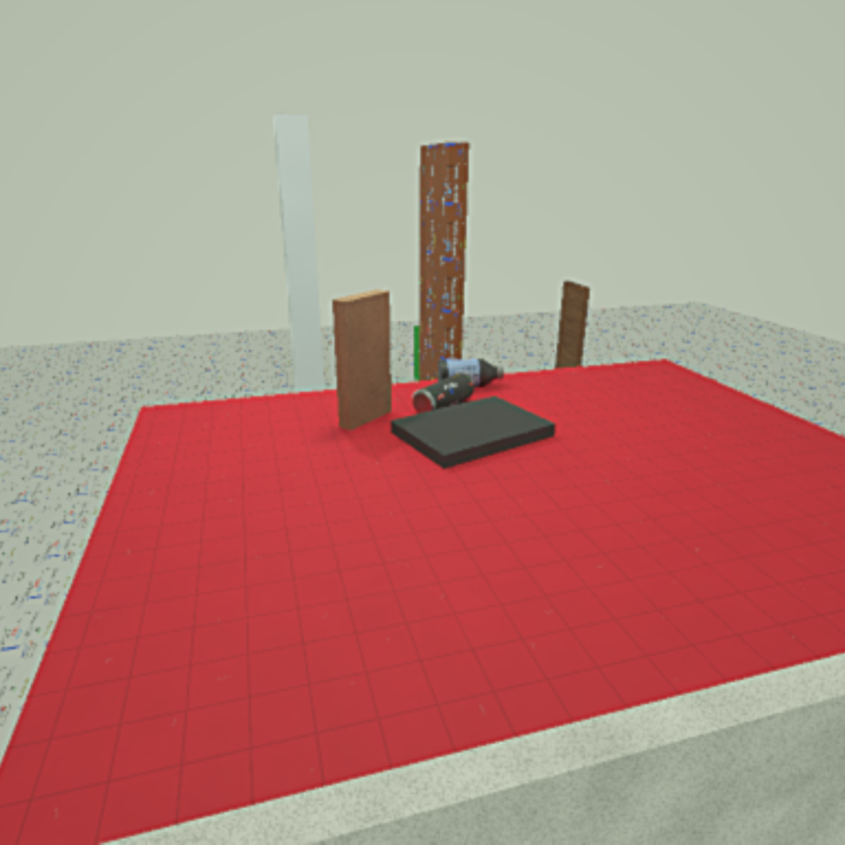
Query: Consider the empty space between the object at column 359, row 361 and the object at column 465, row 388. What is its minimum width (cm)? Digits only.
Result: 4.0
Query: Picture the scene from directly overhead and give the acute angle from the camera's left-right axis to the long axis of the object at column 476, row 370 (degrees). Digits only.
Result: 6
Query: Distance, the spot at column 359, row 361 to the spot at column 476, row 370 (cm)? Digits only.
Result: 29.2
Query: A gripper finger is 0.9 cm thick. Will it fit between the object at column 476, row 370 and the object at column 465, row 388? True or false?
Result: True
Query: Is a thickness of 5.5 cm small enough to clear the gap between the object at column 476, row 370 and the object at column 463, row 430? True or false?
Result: True
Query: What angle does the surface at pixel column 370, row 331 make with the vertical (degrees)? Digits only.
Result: 0
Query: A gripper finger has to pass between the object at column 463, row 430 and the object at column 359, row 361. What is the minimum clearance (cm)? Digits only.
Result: 6.1
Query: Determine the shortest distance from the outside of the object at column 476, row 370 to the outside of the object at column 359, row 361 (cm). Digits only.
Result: 14.2
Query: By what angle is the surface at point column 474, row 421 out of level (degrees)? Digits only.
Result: 0
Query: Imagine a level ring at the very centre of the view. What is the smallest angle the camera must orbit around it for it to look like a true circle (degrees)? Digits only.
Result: 67
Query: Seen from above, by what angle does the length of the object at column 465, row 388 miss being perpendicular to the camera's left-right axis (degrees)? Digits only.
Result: 38
